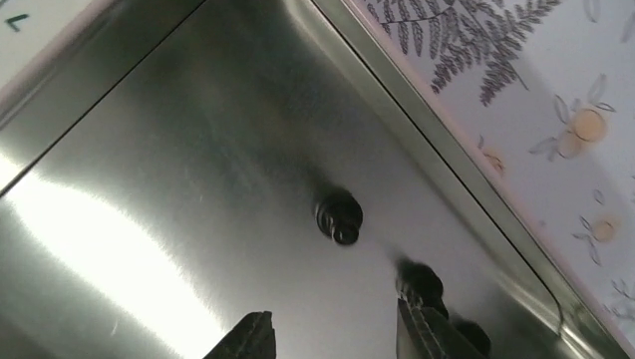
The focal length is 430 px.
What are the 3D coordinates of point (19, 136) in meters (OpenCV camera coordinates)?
(-0.097, -0.014, 0.143)

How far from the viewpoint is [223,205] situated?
15.0 cm

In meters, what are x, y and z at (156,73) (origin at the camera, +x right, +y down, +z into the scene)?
(-0.052, -0.034, 0.140)

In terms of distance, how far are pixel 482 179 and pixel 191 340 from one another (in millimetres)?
123

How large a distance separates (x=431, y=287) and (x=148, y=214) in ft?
0.34

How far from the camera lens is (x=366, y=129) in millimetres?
147

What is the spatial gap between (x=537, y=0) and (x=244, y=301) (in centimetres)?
14.8

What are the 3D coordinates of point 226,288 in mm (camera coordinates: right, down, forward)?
(-33, 40, 156)

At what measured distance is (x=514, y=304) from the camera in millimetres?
164

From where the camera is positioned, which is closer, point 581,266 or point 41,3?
point 41,3

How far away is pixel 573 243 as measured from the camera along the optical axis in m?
0.16

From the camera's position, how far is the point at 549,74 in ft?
0.48

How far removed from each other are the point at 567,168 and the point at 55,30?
7.13 inches

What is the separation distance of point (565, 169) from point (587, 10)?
0.184 feet

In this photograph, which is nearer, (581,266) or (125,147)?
(125,147)

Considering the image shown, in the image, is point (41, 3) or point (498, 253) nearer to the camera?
point (41, 3)

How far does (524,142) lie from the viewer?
15.2 centimetres

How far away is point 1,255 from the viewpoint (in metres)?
0.15

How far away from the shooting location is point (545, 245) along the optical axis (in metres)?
0.16

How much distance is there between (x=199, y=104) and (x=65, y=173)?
0.165 feet

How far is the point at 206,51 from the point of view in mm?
139
